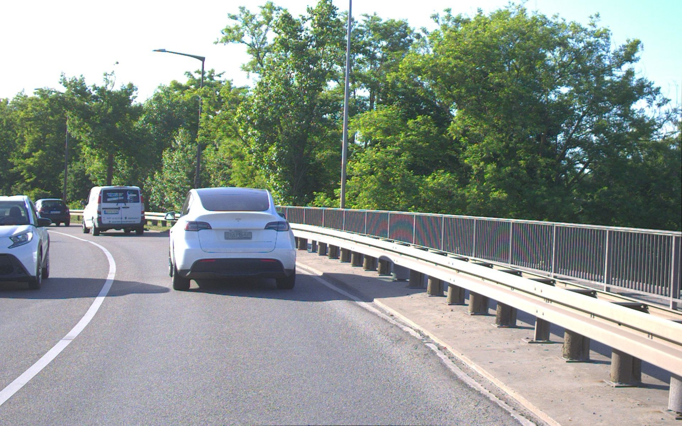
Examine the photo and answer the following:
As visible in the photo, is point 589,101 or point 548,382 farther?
point 589,101

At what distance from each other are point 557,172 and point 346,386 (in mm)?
29788

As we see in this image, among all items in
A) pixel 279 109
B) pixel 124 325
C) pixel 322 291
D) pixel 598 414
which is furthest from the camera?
pixel 279 109

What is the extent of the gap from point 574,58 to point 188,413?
114 feet

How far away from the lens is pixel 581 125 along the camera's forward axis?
39174 mm

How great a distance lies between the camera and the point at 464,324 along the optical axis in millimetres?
13734

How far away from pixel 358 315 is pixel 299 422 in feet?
23.3

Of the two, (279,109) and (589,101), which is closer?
(589,101)

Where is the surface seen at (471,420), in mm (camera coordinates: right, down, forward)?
(907, 1436, 8299)

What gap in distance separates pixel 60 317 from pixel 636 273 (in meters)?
7.92

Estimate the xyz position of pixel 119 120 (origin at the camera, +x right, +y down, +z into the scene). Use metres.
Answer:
(-11.62, -4.64, 64.37)

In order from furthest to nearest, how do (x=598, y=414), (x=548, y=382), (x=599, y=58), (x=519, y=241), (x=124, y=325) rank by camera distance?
(x=599, y=58) > (x=519, y=241) > (x=124, y=325) > (x=548, y=382) > (x=598, y=414)

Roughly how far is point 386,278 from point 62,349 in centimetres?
923

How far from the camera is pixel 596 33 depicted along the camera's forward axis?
41116 millimetres

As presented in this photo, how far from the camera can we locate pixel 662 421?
780cm

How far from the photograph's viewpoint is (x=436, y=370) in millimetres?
10445

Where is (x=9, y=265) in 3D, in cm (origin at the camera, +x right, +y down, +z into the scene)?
(-528, 90, 1953)

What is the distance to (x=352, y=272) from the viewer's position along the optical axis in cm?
2219

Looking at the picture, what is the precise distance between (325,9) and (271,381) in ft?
121

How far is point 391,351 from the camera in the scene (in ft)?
39.5

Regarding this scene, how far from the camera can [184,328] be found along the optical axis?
45.2 ft

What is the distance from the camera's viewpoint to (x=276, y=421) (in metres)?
8.23
